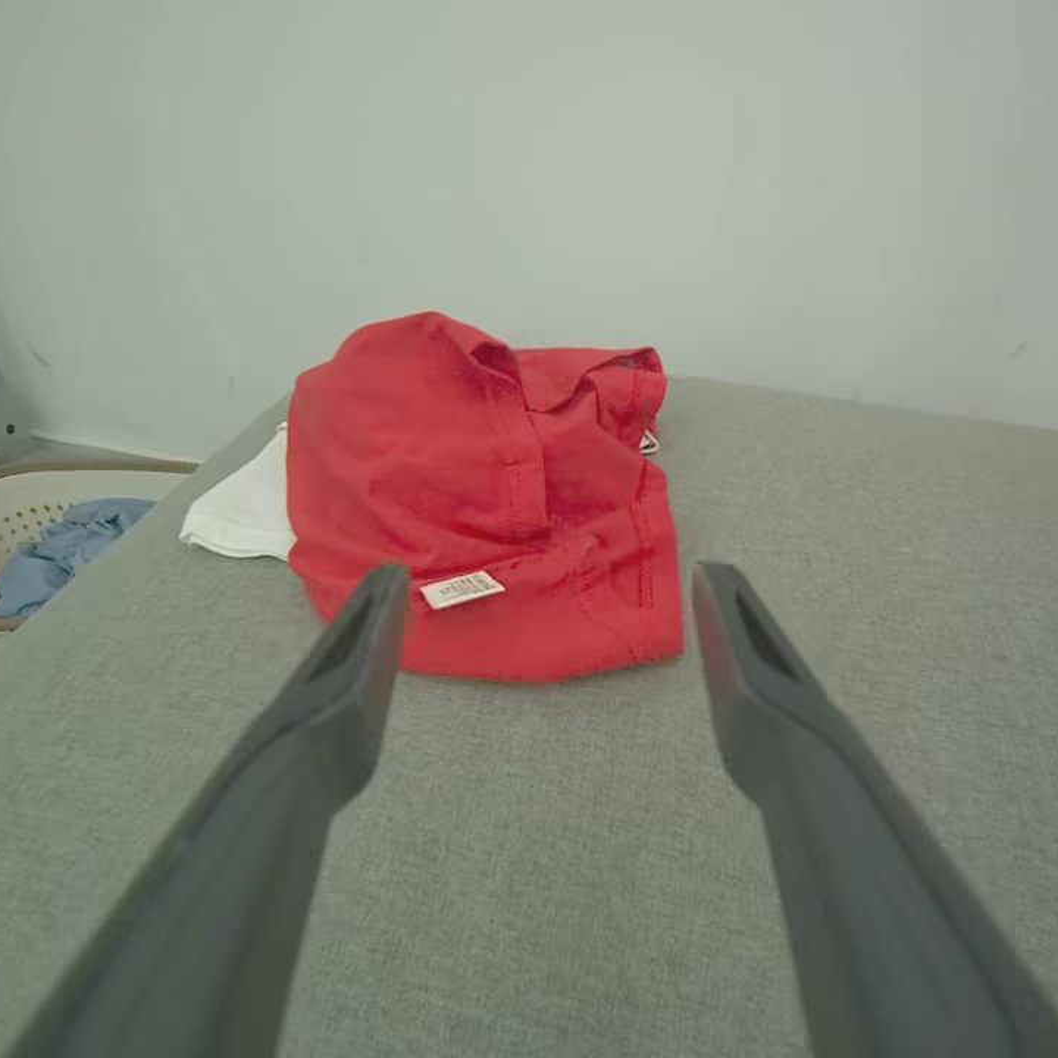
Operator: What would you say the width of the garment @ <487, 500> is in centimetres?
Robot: 17.9
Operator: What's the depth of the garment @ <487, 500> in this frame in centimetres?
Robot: 31.4
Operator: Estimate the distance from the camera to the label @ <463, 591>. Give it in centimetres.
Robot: 27.5
